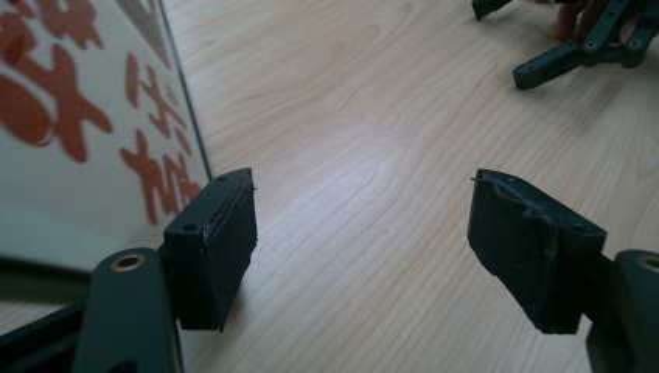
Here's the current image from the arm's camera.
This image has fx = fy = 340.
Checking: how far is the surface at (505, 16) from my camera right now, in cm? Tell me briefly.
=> The range from the camera to the surface at (505, 16) is 31.4 cm.
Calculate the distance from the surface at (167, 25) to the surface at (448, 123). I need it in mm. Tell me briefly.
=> Between the surface at (167, 25) and the surface at (448, 123), the distance is 214 mm.
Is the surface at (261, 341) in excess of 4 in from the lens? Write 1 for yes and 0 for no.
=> 1
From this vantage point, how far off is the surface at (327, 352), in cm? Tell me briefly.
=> Measured from the camera, the surface at (327, 352) is 15.4 cm away.
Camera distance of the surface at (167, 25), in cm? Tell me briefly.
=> The surface at (167, 25) appears at a camera distance of 24.4 cm.
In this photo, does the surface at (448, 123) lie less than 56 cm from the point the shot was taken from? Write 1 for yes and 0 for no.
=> 1
